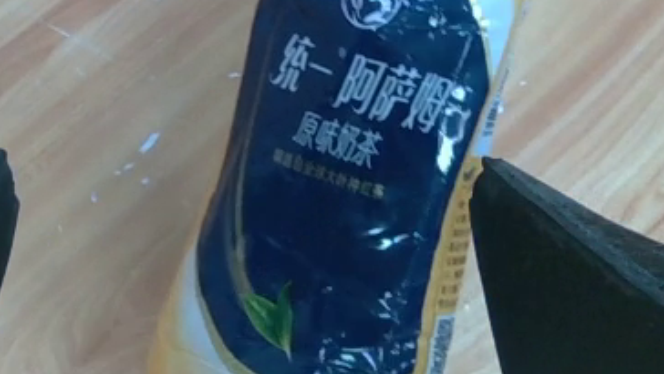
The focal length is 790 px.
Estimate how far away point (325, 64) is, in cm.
14.9
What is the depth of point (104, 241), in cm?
26.5
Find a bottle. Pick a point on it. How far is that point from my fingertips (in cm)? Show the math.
Where the fingertips would meet: pixel (243, 174), depth ≈ 14.9 cm
Bottle: pixel (309, 311), depth ≈ 15.1 cm
Ahead = object depth - fingertip depth = 15.1 - 14.9 = 0.2 cm
Right of the fingertips ≈ 1.2 cm
Down from the fingertips ≈ 2.6 cm
Total distance = √(ahead² + right² + down²) = √(0.2² + 1.2² + 2.6²) = 2.9 cm
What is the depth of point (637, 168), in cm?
28.7
